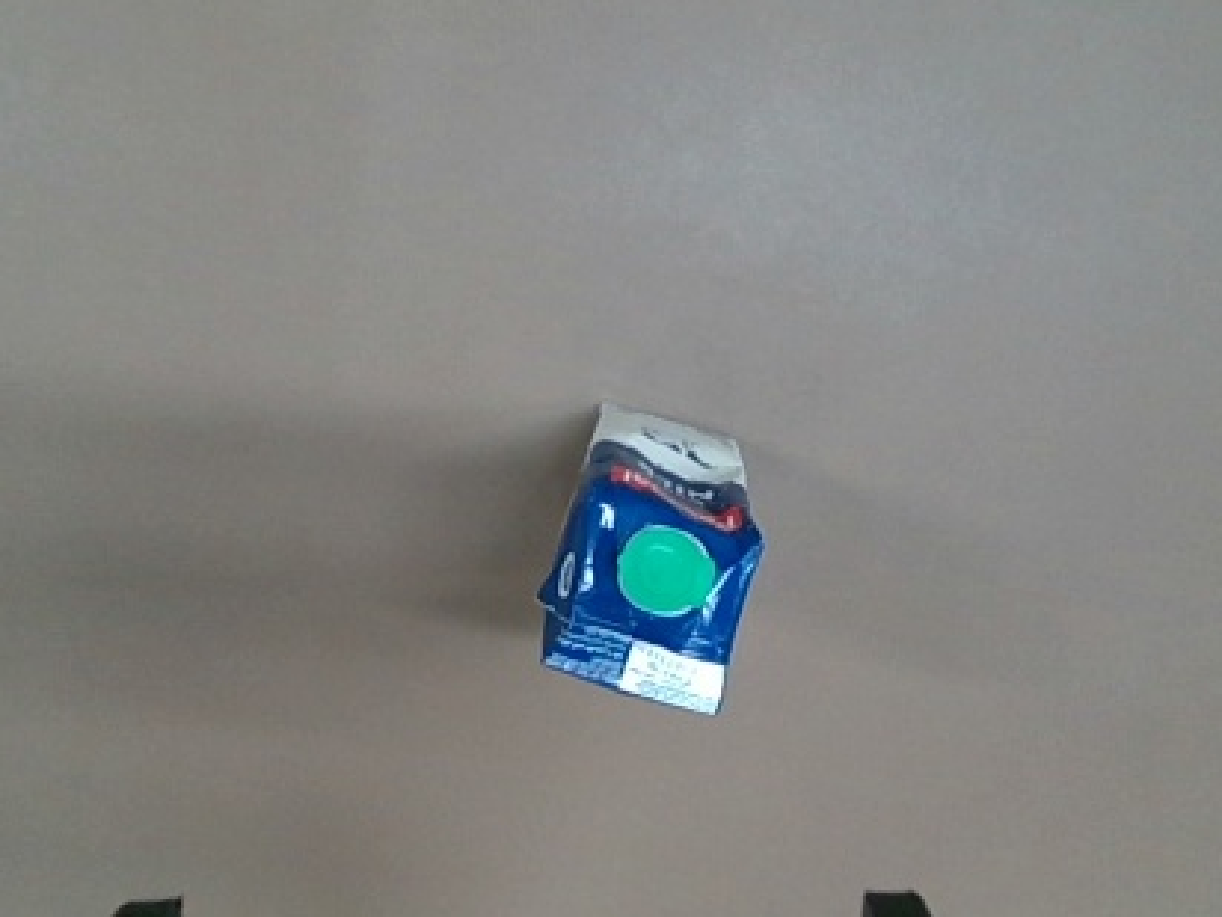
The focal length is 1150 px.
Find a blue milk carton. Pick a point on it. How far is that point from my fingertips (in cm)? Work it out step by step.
Where the fingertips would meet: pixel (524, 915), depth ~ 16.4 cm
Blue milk carton: pixel (656, 565), depth ~ 41.8 cm
Forward = object depth - fingertip depth = 41.8 - 16.4 = 25.4 cm
Right of the fingertips ~ 3.1 cm
Down from the fingertips ~ -3.5 cm
Distance = sqrt(forward**2 + right**2 + down**2) = sqrt(25.4**2 + 3.1**2 + (-3.5)**2) = 25.8 cm
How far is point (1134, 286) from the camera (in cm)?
59.8
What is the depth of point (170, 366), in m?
0.606
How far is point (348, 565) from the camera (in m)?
0.626
